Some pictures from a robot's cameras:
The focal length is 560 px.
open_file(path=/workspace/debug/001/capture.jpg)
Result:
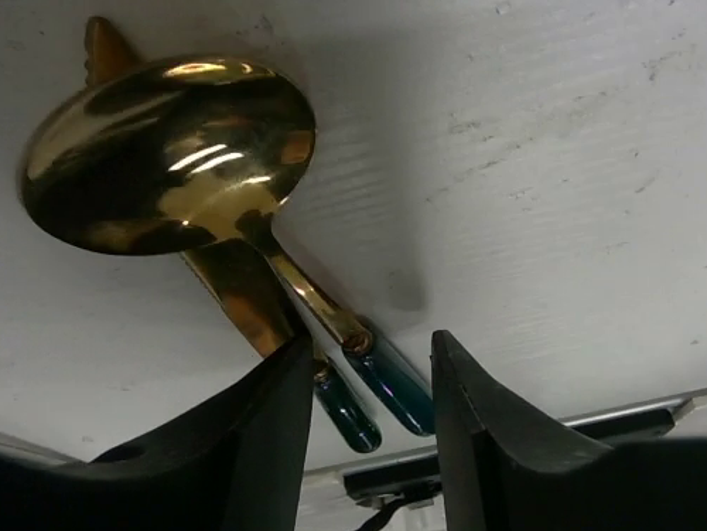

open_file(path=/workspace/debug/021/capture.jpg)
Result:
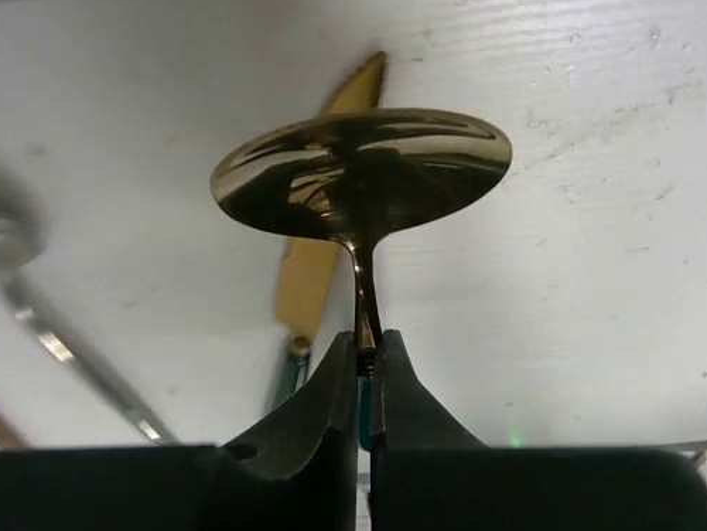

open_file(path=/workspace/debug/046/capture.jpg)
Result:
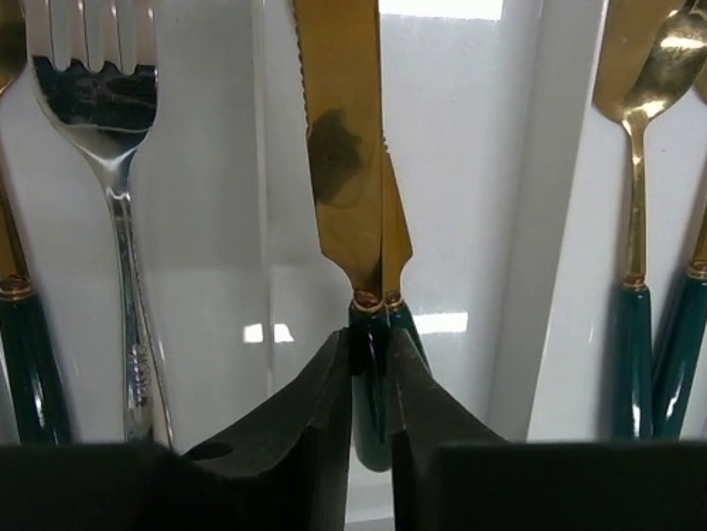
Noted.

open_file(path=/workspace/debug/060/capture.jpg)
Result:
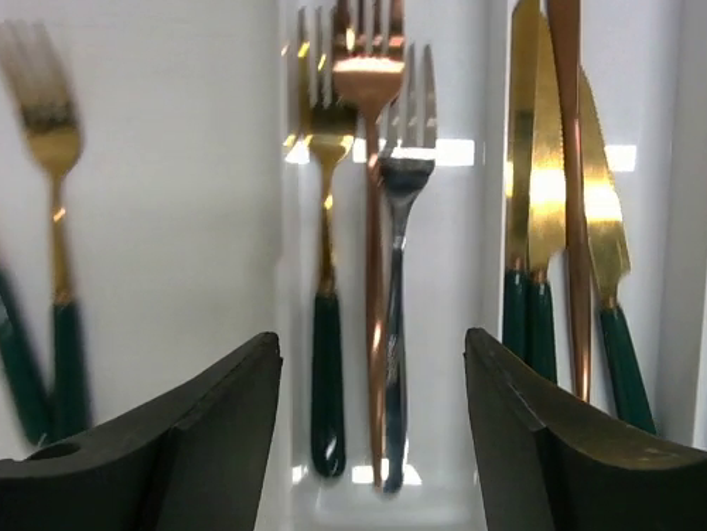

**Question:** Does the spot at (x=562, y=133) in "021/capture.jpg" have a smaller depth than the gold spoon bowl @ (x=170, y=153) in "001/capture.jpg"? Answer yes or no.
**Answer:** No

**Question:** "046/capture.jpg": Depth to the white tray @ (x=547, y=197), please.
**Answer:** ~16.3 cm

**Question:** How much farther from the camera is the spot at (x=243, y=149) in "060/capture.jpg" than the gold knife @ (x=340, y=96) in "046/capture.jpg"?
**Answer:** 11.9 cm

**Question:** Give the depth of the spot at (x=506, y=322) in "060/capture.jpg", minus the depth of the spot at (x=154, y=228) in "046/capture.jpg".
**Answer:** 7.3 cm

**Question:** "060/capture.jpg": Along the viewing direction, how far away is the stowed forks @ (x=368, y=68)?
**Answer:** ~22.1 cm

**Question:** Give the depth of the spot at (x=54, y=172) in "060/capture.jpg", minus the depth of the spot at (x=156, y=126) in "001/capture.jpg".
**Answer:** 15.8 cm

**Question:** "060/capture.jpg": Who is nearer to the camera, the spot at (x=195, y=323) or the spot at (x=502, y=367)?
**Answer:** The spot at (x=502, y=367)

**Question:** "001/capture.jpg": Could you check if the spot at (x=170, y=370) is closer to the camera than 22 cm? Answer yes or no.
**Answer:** Yes

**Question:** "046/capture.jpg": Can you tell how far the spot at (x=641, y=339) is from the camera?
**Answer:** ~19.1 cm

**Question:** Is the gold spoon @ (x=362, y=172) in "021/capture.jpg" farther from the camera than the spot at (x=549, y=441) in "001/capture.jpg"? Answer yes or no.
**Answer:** Yes

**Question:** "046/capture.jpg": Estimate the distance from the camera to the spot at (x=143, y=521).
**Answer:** ~3.5 cm

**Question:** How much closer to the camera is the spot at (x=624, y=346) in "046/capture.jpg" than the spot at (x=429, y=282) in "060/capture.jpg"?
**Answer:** 4.3 cm

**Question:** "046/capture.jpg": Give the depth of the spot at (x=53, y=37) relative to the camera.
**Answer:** ~13.2 cm

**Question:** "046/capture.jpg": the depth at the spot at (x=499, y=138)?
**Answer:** ~16.6 cm

